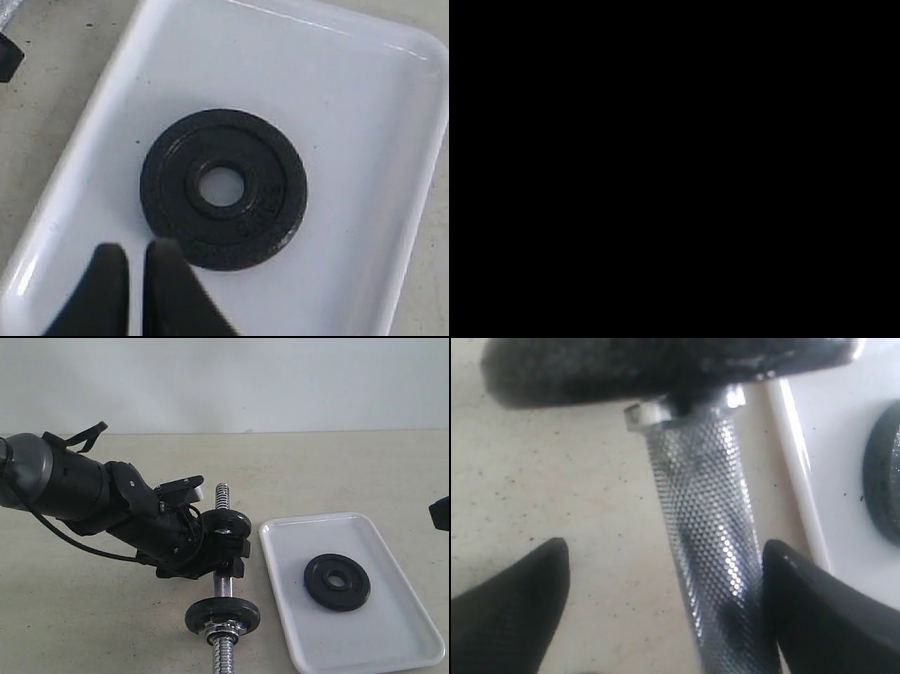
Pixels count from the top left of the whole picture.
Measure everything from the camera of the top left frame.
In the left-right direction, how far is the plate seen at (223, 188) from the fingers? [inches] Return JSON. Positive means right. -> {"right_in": 2.1}
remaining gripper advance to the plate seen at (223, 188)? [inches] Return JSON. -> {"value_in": 8.9}
